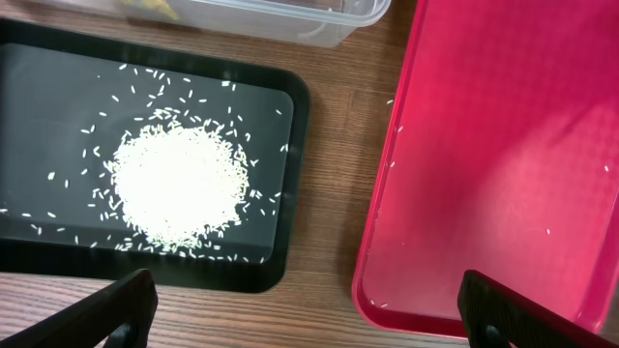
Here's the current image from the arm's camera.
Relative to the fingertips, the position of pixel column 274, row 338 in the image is lower.
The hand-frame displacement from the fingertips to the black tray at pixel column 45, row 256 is 22.8 cm left, 11.0 cm down and 13.9 cm forward.
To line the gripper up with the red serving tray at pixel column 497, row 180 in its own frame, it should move 19.7 cm right and 7.6 cm down.
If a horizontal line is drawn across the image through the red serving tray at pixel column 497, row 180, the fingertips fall below it.
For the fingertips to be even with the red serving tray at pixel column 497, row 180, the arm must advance 22.0 cm.
